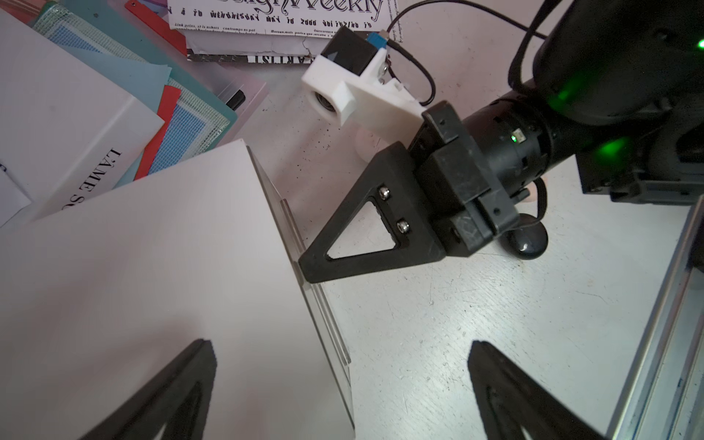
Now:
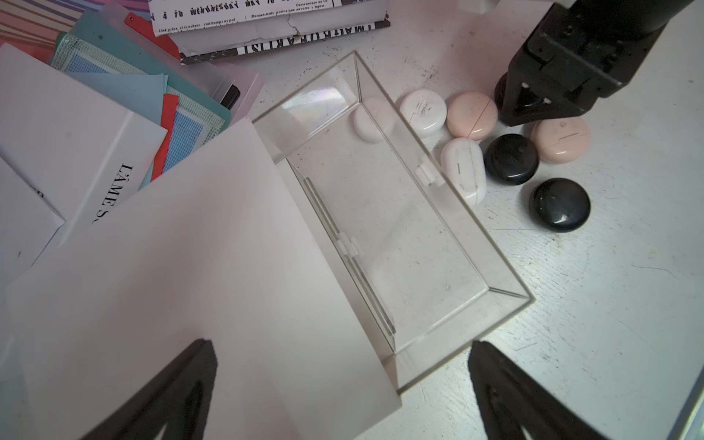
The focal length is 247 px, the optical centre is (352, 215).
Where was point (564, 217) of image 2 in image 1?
[528, 246]
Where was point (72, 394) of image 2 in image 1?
[63, 391]
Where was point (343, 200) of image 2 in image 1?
hidden
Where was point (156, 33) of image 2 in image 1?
[172, 26]
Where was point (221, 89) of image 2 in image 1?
[228, 91]
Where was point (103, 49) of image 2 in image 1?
[98, 27]
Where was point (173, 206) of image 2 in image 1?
[207, 196]
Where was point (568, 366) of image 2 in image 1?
hidden
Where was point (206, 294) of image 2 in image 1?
[238, 285]
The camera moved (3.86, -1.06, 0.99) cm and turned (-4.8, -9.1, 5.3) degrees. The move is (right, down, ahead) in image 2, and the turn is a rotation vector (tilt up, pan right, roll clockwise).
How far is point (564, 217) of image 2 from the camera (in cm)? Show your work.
In image 1: (528, 246)
Lens distortion: small
Without the rotation = (528, 246) rotated by (4.8, 9.1, -5.3) degrees = (596, 207)
Shift in x = 596 - 564 = 32 px
Pixels from centre = 596 - 352 = 244 px
Depth = (focal length × move right - pixels from centre × move ahead) / shift = (247 × 3.86 - 244 × 0.99) / 32 = (953.42 - 241.56) / 32 = 711.86 / 32 = 22.2 cm
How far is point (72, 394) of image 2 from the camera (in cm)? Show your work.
In image 1: (63, 391)
Lens distortion: small, but non-square pixels can throw off triangulation
Depth by eye ≈ 12.3 cm
